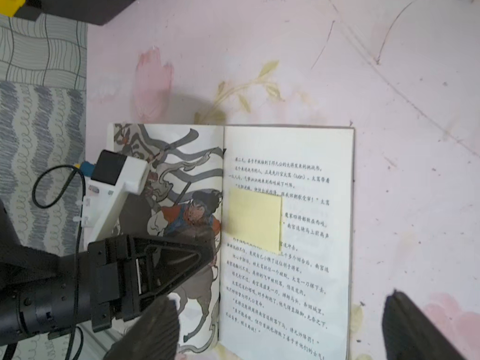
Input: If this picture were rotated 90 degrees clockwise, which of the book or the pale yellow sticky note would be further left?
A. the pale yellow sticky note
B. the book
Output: B
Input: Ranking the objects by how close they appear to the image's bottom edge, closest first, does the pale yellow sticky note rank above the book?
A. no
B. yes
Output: A
